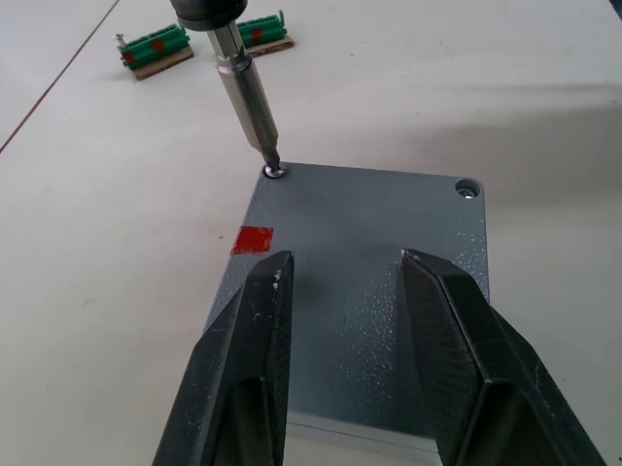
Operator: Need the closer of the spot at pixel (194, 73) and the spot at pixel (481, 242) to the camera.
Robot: The spot at pixel (481, 242).
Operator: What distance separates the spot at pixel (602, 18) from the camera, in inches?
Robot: 10.9 in.
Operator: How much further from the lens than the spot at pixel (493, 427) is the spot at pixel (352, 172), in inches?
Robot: 2.5 in.
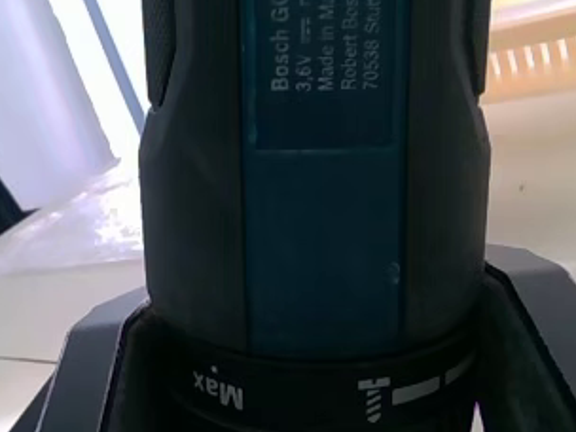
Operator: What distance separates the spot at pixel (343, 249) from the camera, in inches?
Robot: 2.7 in.
